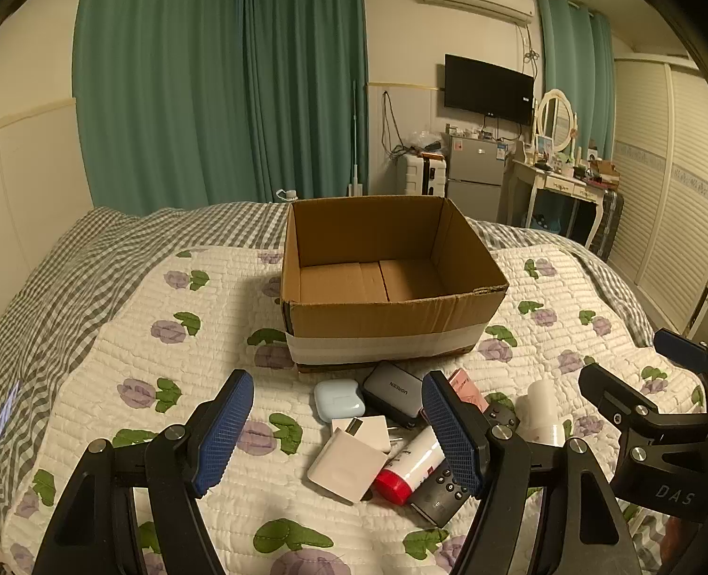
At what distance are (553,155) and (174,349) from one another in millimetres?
2404

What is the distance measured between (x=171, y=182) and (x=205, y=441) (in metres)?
1.457

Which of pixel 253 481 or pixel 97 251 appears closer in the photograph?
pixel 253 481

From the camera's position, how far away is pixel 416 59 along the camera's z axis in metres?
1.574

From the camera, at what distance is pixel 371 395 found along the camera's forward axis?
26.2 cm

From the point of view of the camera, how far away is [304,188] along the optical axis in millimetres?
2211

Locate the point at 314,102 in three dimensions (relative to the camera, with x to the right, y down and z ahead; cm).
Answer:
(-27.3, -138.6, 182.8)

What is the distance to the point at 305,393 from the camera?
0.910ft

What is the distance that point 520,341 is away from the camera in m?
0.333

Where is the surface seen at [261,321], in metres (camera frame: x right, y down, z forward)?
(-0.115, 0.042, 0.346)

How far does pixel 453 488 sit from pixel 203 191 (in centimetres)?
166.0

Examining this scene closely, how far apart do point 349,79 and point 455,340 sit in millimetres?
2172

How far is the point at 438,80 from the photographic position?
1637mm

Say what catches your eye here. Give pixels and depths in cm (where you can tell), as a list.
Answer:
- grey charger (392, 392): 26.1 cm
- white adapter (349, 462): 19.6 cm
- light blue earbud case (339, 399): 26.4 cm
- grey checked blanket (65, 269)
- red-capped white tube (411, 465): 20.1 cm

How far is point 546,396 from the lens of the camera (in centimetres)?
23.6

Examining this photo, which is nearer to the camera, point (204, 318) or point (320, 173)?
point (204, 318)

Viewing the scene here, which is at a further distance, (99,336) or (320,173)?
(320,173)

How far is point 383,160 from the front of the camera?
2033 mm
